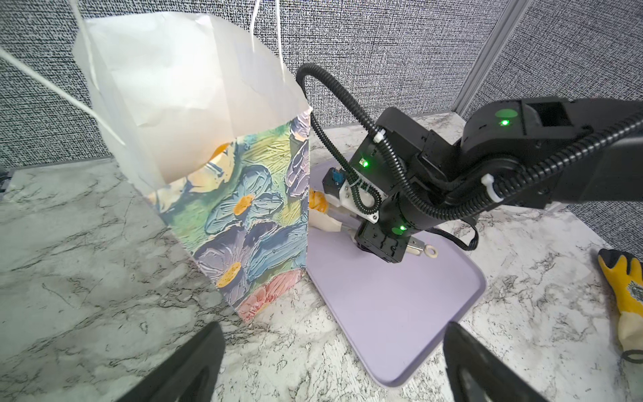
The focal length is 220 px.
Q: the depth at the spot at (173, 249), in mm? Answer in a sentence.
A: The camera sees the spot at (173, 249) at a depth of 360 millimeters.
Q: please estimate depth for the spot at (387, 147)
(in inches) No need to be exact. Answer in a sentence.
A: The spot at (387, 147) sits 8 inches from the camera.
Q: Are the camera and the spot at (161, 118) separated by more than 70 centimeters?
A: No.
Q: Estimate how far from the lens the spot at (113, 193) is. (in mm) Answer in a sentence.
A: The spot at (113, 193) appears at a camera distance of 403 millimeters.
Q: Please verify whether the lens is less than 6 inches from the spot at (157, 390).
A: Yes.
